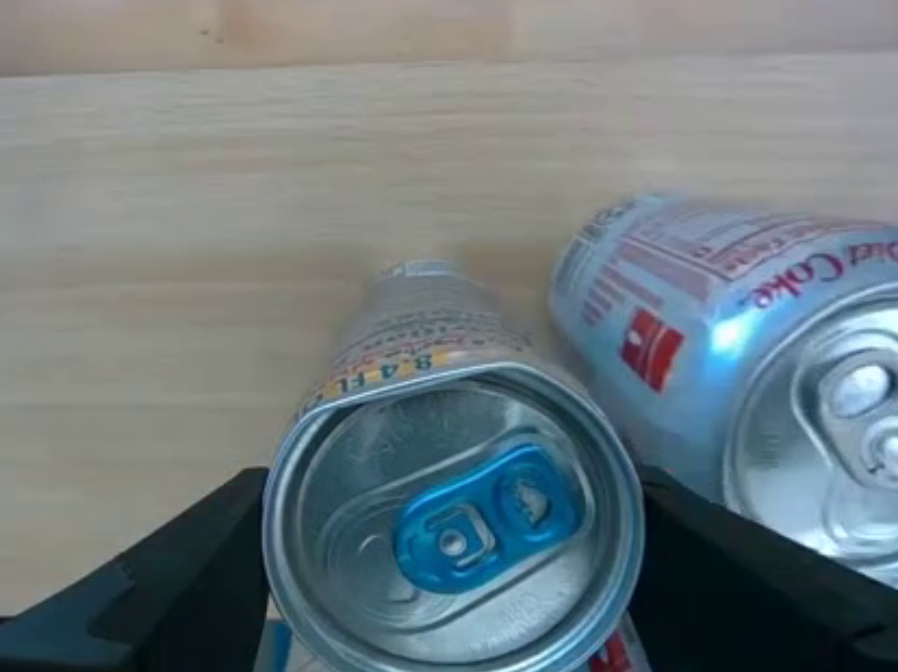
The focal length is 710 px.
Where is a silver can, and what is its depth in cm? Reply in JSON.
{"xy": [452, 506], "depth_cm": 9.4}
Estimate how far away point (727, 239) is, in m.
0.135
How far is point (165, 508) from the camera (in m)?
0.264
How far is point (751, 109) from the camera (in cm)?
21.5
